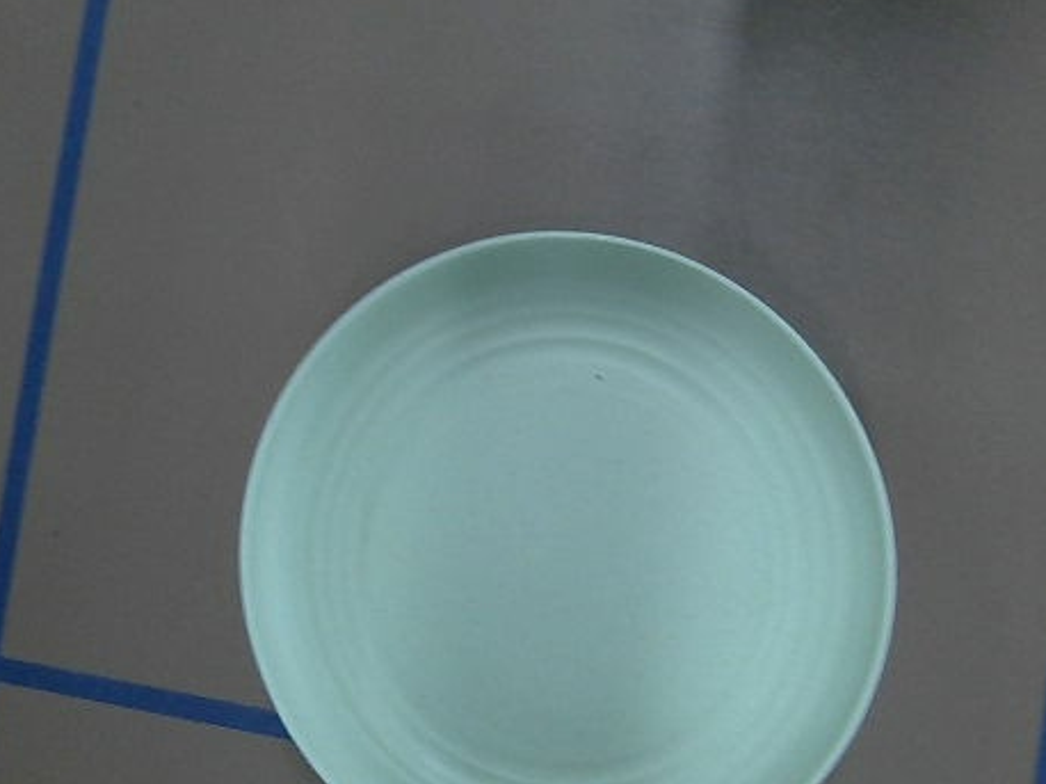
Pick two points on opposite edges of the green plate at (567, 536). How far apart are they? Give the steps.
Real span ≈ 23.0 cm
Edge pixels: (243, 564), (894, 564)
Apparent span = 894 - 243 = 651 px
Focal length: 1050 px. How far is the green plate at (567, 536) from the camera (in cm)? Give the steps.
Depth = focal length × real span / apparent span = 1050 × 23.0 / 651 = 37.1 cm
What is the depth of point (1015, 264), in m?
0.38
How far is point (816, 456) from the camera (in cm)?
37.3
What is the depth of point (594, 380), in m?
0.39
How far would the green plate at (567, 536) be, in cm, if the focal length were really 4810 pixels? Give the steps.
Depth = focal length × real span / apparent span = 4810 × 23.0 / 651 = 169.9 cm
